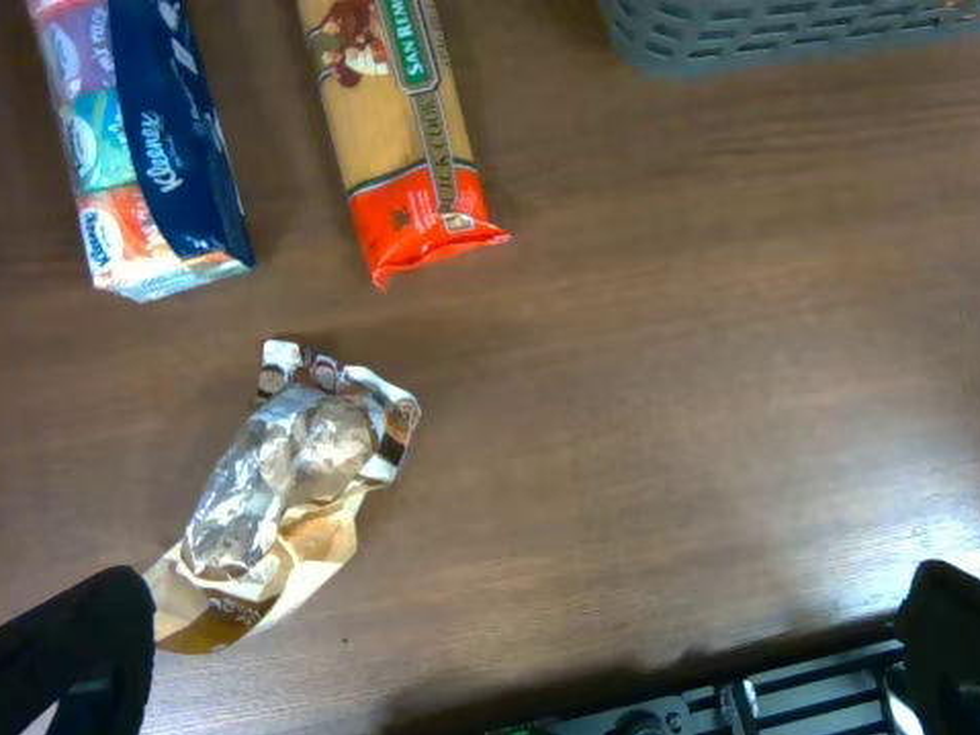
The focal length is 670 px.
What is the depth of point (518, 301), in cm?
43.2
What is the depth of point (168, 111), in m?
0.368
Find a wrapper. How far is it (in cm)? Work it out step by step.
Location: (318, 447)
Opposite edges: (205, 651), (351, 367)
Apparent size = √((351 − 205)² + (651 − 367)²) = 319 px
Physical size ≈ 17.7 cm
Depth = focal length × physical size ÷ apparent size = 670 × 17.7 ÷ 319 = 37.2 cm
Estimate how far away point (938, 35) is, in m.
0.456
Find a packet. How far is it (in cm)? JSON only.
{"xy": [164, 234], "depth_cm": 35.7}
